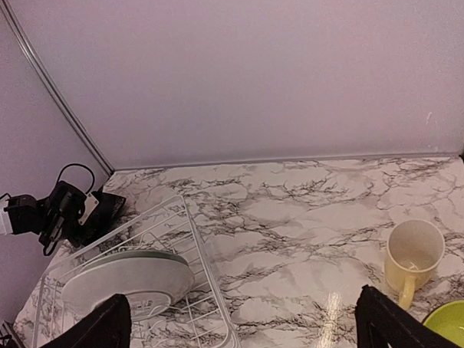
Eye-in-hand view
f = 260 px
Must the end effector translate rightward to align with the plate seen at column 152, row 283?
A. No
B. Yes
A. No
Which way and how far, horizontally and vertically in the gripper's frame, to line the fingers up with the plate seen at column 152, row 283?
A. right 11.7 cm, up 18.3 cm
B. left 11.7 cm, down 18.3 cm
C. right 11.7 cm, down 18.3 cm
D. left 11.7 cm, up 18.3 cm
B. left 11.7 cm, down 18.3 cm
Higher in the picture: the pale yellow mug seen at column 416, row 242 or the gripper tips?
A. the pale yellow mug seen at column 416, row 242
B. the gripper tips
A. the pale yellow mug seen at column 416, row 242
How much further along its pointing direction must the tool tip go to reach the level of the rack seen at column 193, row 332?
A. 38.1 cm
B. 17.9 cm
B. 17.9 cm
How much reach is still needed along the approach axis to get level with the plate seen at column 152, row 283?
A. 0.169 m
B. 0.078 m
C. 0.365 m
A. 0.169 m
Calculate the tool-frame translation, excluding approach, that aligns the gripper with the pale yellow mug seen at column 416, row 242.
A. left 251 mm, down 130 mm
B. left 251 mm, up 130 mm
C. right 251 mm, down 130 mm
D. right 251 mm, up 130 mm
C. right 251 mm, down 130 mm
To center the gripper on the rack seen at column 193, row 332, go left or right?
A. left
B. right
A. left
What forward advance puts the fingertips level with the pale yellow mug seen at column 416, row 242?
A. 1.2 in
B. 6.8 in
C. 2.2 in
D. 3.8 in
B. 6.8 in
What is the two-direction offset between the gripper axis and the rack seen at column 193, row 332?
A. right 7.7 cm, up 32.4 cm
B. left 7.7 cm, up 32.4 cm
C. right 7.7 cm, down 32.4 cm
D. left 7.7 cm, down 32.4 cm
D. left 7.7 cm, down 32.4 cm
